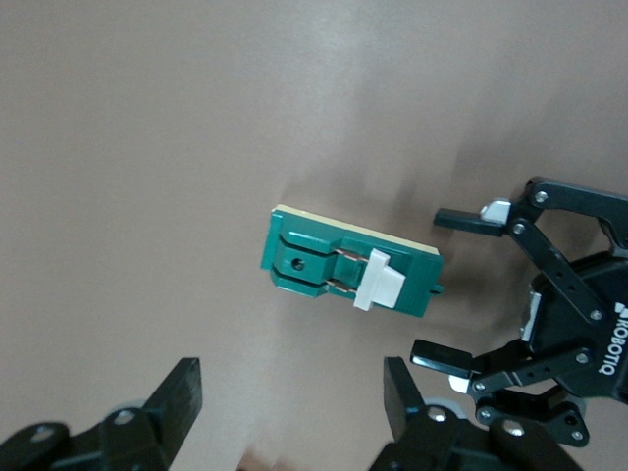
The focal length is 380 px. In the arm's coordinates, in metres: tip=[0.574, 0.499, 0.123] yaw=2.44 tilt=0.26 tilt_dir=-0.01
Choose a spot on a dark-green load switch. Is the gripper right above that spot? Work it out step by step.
Dark-green load switch: pixel (317, 255)
Going straight down, the gripper lands at: (325, 293)
Error right in the picture ≈ -0.003 m
Error up in the picture ≈ 0.027 m
Picture right, in the arm's axes = (cos(yaw), sin(yaw)) = (cos(2.44), sin(2.44)) = (-0.764, 0.645)
Picture up, in the arm's axes = (-sin(yaw), cos(yaw)) = (-0.645, -0.764)
Move = error right × picture right + error up × picture up = -0.003 × (-0.764, 0.645) + 0.027 × (-0.645, -0.764) = (-0.015, -0.023) m
New position = tip + move = (0.574, 0.499) + (-0.015, -0.023) = (0.559, 0.476) m
Length of the move = √((-0.015)² + (-0.023)²) = 0.027 m
Lined up (within 0.02 m)? 0.027 ≥ 0.02, so no
